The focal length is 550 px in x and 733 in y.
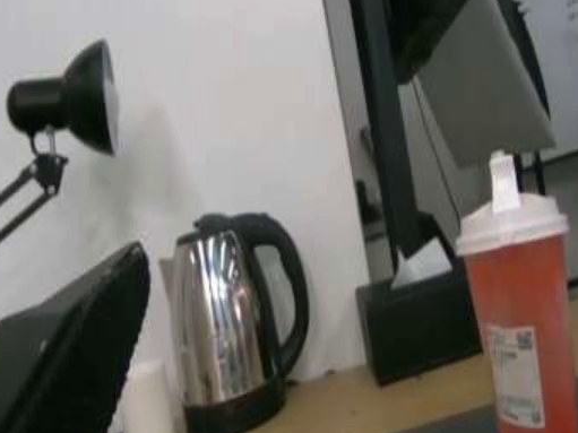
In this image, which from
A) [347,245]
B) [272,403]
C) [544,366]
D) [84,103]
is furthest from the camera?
[347,245]

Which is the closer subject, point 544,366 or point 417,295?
point 544,366

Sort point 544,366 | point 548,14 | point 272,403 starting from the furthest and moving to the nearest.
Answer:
point 548,14 > point 272,403 > point 544,366

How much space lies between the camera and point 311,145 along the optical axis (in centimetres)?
92.3

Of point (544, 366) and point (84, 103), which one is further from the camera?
point (84, 103)

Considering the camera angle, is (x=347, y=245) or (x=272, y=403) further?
(x=347, y=245)

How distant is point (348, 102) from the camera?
10.038ft

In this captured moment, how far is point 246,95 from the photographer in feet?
3.05

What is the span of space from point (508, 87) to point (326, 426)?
140.1cm

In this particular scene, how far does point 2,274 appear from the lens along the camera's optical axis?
0.99m

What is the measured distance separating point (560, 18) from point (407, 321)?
8.004 feet

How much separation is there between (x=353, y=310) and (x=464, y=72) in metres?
1.24

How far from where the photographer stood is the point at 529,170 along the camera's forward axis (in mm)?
2794

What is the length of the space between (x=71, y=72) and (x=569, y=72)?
2.67m

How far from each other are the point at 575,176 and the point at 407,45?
254.0cm

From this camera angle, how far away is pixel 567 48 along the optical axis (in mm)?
2733

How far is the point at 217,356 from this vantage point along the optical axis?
798 mm

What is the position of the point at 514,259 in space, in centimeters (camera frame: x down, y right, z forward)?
(2.4, 16.5, 39.4)

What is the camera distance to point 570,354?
411mm

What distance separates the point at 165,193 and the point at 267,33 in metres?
0.27

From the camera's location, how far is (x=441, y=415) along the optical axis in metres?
0.67

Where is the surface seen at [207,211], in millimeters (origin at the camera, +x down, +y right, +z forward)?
(-6, -135, 948)

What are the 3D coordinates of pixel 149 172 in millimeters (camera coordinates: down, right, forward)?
(-56, -232, 954)
